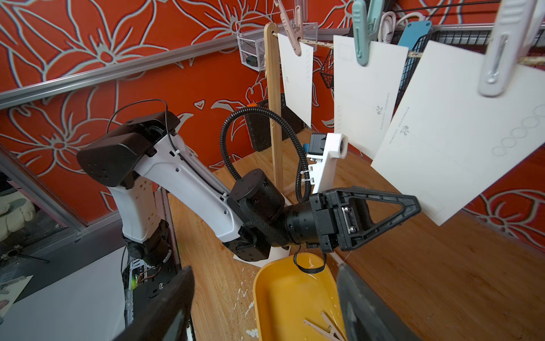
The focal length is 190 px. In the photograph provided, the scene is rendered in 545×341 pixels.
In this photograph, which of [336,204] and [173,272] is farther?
[173,272]

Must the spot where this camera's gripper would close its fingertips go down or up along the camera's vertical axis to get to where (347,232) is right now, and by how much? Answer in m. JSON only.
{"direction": "down", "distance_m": 0.025}

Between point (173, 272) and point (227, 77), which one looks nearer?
point (173, 272)

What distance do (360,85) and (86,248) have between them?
869 mm

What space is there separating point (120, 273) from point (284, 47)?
0.674 metres

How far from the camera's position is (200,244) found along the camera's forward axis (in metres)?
0.566

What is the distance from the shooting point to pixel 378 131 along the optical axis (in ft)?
0.805

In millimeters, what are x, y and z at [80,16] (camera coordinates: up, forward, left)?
(357, 485, 477)

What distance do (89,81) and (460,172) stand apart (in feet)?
2.596

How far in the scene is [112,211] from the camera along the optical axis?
2.411 feet

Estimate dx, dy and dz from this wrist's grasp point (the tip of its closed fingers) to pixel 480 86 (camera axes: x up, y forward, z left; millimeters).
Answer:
(104, 41, -153)

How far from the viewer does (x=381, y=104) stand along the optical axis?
0.222 meters

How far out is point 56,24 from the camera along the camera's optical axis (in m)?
0.472

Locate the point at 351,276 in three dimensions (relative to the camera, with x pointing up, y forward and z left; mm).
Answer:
(-45, 84, -37)

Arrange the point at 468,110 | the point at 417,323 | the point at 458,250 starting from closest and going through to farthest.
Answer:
1. the point at 468,110
2. the point at 417,323
3. the point at 458,250

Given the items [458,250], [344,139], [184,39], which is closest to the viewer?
[344,139]

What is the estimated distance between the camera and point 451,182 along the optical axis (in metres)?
0.186

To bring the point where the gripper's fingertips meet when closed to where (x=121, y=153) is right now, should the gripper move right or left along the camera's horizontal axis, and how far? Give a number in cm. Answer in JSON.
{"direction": "left", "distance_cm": 20.0}

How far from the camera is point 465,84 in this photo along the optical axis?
5.71 inches

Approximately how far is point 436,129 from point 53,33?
2.637 feet

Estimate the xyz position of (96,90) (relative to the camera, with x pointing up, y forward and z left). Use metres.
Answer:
(0.207, 0.562, 0.503)

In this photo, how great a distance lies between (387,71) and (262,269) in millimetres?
397

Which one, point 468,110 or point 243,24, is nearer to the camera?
point 468,110

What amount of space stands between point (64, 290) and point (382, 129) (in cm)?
83.4

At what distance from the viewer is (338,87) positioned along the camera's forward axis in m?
0.271

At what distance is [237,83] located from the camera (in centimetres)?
76.6

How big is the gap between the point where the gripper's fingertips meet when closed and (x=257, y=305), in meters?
0.339
